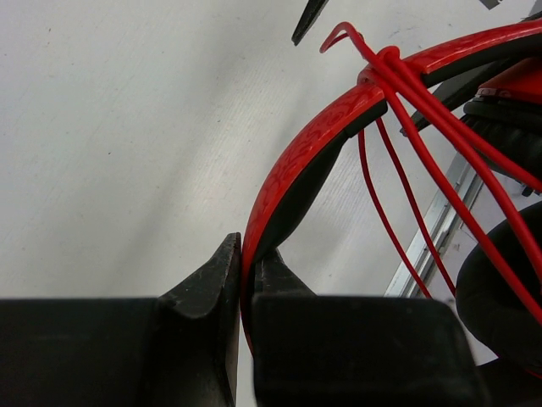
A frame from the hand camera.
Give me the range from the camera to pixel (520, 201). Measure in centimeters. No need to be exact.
41 cm.

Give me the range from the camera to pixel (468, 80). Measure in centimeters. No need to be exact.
17 cm.

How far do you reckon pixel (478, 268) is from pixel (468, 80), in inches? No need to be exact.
4 in.

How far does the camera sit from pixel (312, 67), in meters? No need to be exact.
0.40 m.

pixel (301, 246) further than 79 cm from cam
No.

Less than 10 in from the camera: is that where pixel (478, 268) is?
Yes.

